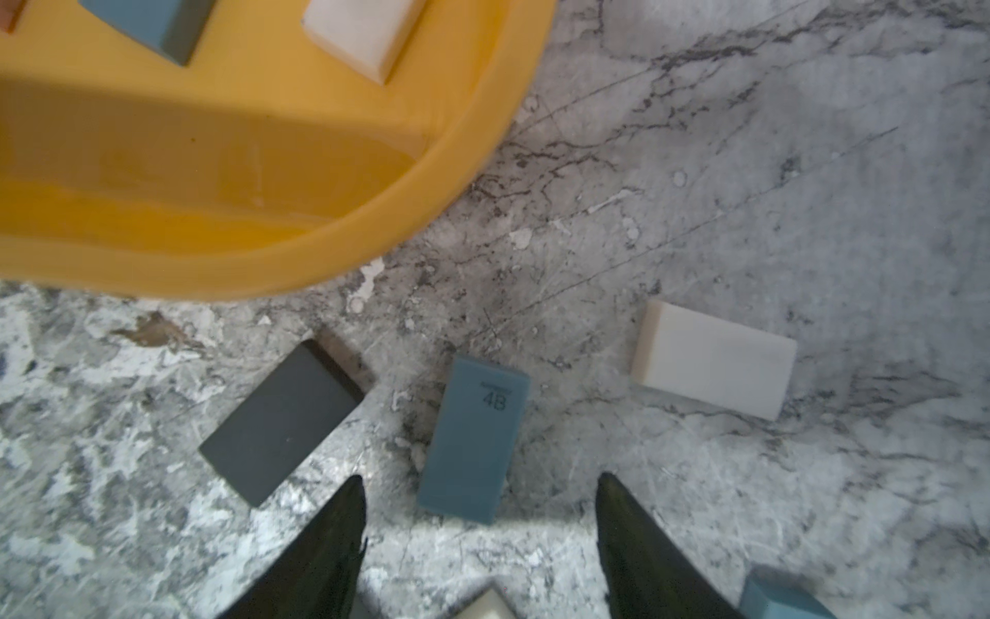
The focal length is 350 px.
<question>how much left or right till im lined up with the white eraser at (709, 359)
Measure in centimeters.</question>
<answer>right: 7.0 centimeters</answer>
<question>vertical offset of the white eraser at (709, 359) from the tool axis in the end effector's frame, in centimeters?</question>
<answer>up: 2.4 centimeters</answer>
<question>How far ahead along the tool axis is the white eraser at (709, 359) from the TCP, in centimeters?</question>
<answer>roughly 2.7 centimeters</answer>
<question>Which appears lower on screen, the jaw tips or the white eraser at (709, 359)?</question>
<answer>the jaw tips</answer>
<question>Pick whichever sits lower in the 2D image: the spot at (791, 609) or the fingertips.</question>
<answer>the spot at (791, 609)</answer>
